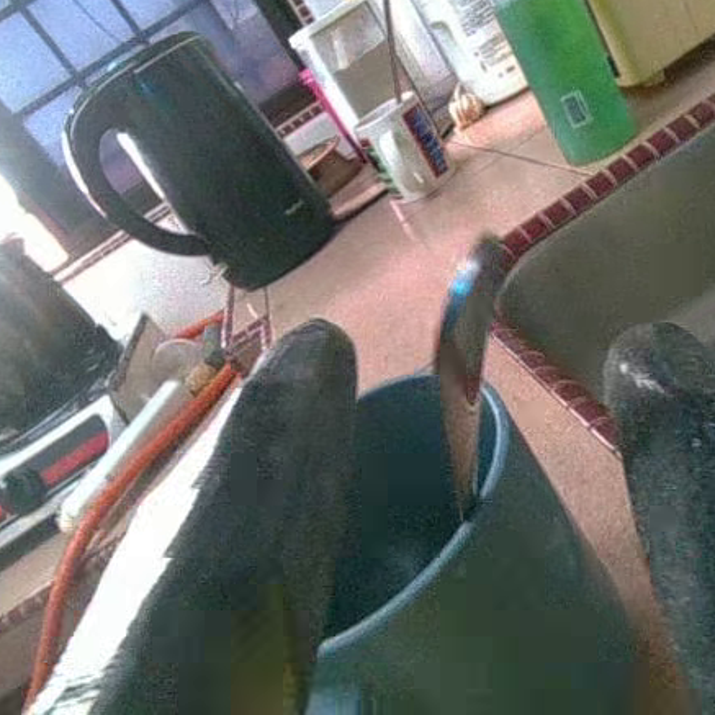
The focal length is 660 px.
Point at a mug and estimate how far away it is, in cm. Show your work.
Position in the image: (398, 133)
Edge pixels: (380, 164), (435, 131)
Span in pixels = √((435 − 380)² + (164 − 131)²) = 64 px
True span ≈ 6.6 cm
Distance from the camera = focal length × true span / span in pixels = 660 × 6.6 / 64 = 68.1 cm
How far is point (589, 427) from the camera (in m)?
0.28
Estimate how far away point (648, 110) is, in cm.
53.4
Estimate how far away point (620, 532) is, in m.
0.23
